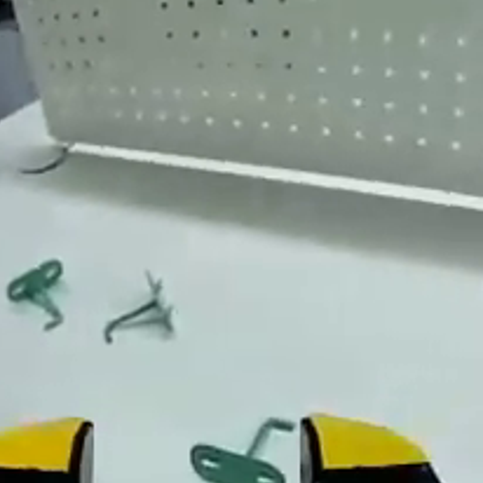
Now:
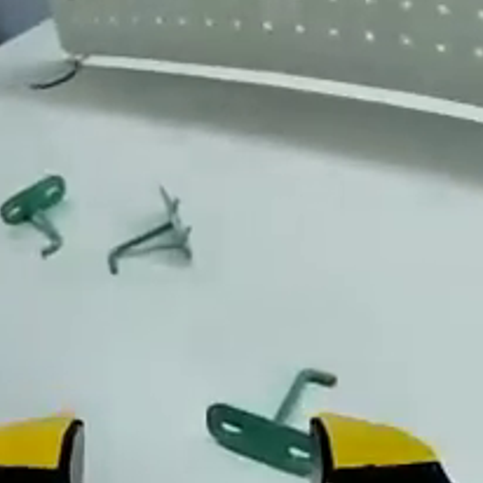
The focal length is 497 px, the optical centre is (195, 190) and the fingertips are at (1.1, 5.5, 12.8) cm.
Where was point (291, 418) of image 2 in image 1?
[261, 453]
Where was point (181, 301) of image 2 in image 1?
[167, 366]
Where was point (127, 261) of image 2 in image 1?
[119, 333]
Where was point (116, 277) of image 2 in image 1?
[110, 347]
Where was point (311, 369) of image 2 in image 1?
[275, 418]
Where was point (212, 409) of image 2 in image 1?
[194, 449]
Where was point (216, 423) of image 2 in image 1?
[198, 460]
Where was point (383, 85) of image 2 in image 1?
[349, 172]
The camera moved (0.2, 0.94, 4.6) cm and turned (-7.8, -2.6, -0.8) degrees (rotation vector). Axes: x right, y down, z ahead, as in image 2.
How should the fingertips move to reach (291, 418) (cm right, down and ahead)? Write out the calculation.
Same point in image 1: (261, 453)
Lens distortion: too large to triangulate
Depth by eye ≈ 16.8 cm
Right of the camera ≈ 3.6 cm
Down from the camera ≈ 8.5 cm
Offset = (right, down, depth) - fingertips = (3.6, 8.5, 16.8) - (1.1, 5.5, 12.8) = (2.5, 3.0, 4.0) cm
If I closed now, would that point be between the fingertips? no
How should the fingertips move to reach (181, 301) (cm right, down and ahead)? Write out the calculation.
Same point in image 1: (167, 366)
Lens distortion: small
Corrected for the turn = (167, 366) rotated by (7.8, 2.6, 0.8) degrees = (188, 292)
Shift in y = 292 - 301 = -9 px, too small to triangulate
Depth by eye ≈ 22.5 cm
Right of the camera = (x - centre x) · depth / focal length = (181 - 195) · 22.5 / 497 = -0.6 cm
Down from the camera = (y - centre y) · depth / focal length = (301 - 190) · 22.5 / 497 = 5.0 cm
Offset = (right, down, depth) - fingertips = (-0.6, 5.0, 22.5) - (1.1, 5.5, 12.8) = (-1.7, -0.5, 9.7) cm
If I closed now, would that point be between the fingertips? no
